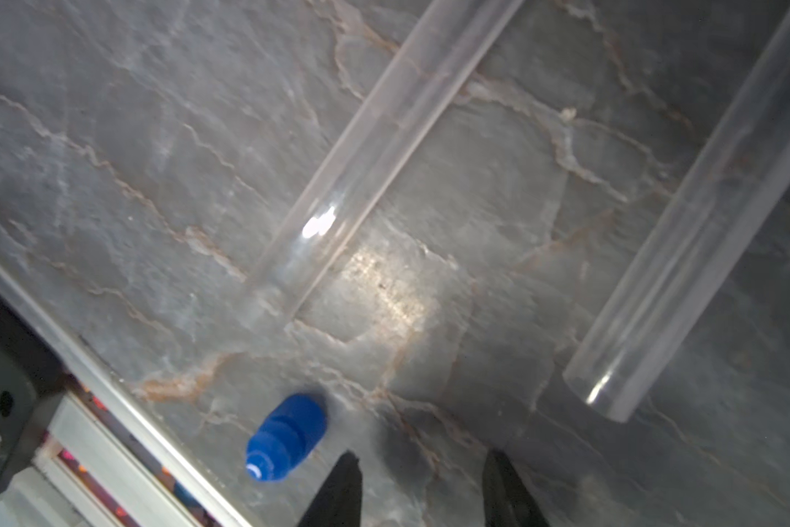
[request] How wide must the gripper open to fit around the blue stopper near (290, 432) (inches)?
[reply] 0.6 inches.
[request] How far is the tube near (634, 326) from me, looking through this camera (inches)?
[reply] 3.4 inches.
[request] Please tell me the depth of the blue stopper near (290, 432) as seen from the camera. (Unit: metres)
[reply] 0.100 metres.
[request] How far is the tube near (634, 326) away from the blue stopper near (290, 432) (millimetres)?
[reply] 91 millimetres.
